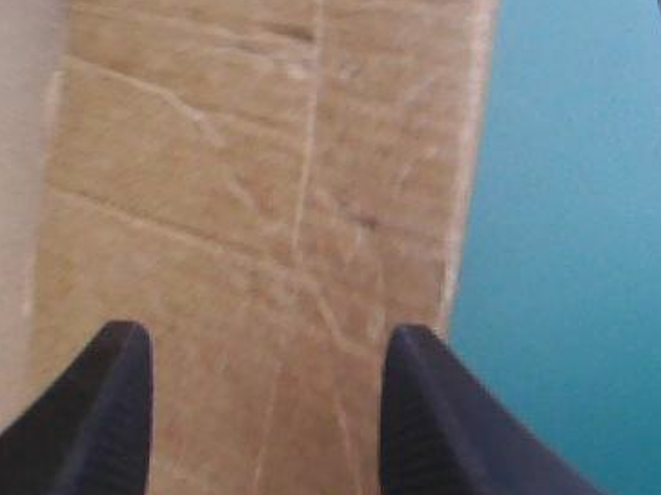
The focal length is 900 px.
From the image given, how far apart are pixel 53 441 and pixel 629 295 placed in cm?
21.3

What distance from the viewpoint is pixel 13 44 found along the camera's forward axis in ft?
0.810

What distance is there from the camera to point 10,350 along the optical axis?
0.262 meters

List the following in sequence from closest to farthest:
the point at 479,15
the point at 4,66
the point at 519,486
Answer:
the point at 519,486, the point at 479,15, the point at 4,66

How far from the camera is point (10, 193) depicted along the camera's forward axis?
0.254 meters

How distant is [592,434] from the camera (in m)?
0.275

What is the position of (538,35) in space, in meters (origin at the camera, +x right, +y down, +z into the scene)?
(0.058, -0.060, 0.254)

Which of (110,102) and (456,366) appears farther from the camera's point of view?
(110,102)

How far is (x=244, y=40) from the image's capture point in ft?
0.561

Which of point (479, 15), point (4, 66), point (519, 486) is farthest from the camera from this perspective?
point (4, 66)

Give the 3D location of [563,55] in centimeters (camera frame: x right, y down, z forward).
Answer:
(6.5, -5.4, 25.6)

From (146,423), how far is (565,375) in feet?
0.594

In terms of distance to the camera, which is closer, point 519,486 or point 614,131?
point 519,486

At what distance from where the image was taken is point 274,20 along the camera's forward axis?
16.7 centimetres

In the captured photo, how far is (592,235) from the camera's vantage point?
265mm

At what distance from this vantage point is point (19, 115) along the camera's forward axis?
0.822 ft

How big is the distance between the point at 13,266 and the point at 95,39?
0.303ft

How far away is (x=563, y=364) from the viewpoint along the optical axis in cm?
27.1

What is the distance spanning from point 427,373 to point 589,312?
17.6cm

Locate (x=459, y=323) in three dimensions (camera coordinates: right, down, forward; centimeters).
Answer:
(3.7, 2.1, 26.7)

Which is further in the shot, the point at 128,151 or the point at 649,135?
the point at 649,135

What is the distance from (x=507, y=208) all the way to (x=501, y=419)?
170 millimetres

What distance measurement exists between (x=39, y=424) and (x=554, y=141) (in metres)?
0.199
